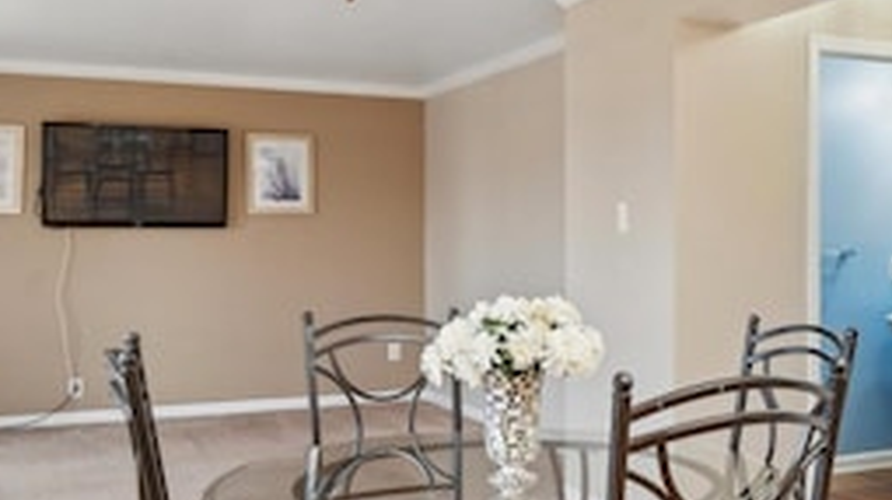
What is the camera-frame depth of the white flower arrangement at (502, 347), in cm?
208.6
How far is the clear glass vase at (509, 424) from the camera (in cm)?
216.0
